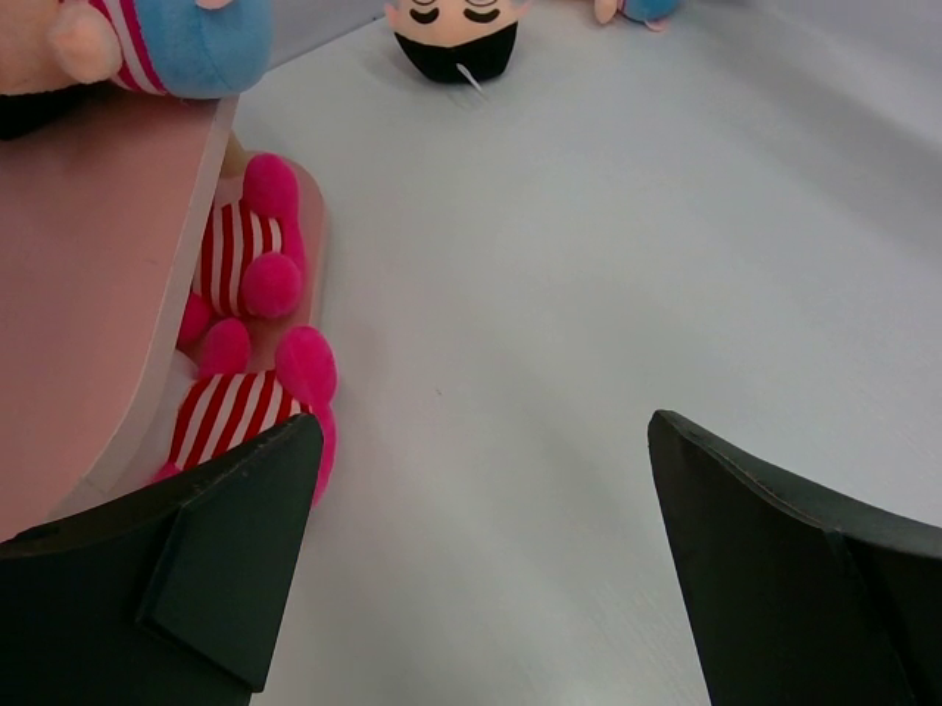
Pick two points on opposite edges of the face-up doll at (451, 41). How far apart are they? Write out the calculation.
True size ~ 10.9 cm
Edge pixels: (399, 41), (514, 41)
Size in the image = 514 - 399 = 115 px
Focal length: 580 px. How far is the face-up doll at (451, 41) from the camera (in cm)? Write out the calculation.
Distance = focal length * true size / size in the image = 580 * 10.9 / 115 = 55.0 cm
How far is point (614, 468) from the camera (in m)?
0.38
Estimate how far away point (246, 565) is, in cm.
10.5
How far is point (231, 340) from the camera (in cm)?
34.9
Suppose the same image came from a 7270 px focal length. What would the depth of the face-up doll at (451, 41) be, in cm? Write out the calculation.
Distance = focal length * true size / size in the image = 7270 * 10.9 / 115 = 689.1 cm
